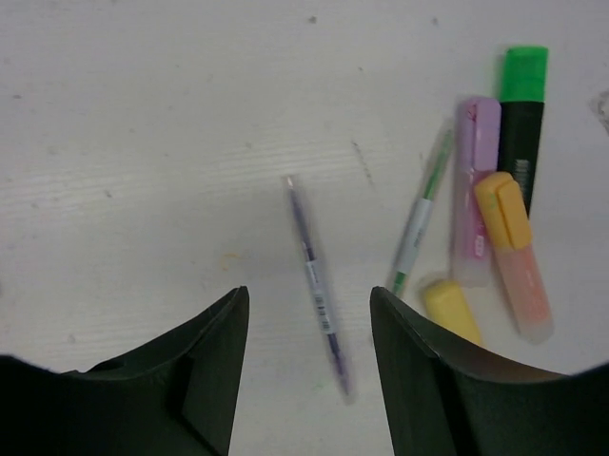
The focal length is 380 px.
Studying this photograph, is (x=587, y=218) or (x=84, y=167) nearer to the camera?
(x=84, y=167)

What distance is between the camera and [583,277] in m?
0.255

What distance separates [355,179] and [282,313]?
9.8cm

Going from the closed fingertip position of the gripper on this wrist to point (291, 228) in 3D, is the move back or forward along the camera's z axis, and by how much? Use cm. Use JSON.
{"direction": "forward", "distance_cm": 8.6}

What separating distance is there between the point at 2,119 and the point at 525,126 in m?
0.311

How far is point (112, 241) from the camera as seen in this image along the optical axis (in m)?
0.227

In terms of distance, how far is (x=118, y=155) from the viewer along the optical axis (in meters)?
0.223

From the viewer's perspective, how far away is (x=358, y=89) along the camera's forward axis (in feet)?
0.755

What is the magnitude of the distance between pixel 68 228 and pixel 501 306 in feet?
0.928

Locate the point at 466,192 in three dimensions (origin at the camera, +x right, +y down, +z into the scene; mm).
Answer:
(96, -26, 233)

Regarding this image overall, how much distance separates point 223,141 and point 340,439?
211 millimetres

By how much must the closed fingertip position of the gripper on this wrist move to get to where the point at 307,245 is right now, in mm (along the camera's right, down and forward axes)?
(-1, -11, 85)

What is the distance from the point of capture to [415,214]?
0.237 meters

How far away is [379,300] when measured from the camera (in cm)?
13.1

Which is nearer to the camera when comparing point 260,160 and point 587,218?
point 260,160

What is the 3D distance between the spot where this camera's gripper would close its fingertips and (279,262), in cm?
9.0

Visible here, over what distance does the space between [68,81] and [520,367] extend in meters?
0.259

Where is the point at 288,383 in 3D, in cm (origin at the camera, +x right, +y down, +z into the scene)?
(-1.5, 9.9, 24.6)

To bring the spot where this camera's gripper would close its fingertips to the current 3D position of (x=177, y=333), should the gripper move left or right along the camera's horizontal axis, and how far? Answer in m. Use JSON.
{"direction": "left", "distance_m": 0.033}

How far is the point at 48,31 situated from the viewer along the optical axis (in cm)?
21.2

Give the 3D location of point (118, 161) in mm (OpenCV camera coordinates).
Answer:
(-116, -43, 223)

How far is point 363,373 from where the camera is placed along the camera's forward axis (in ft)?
0.814

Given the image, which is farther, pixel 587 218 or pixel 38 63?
pixel 587 218

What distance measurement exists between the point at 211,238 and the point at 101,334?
3.64 inches

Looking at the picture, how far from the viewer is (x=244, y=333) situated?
5.31 inches
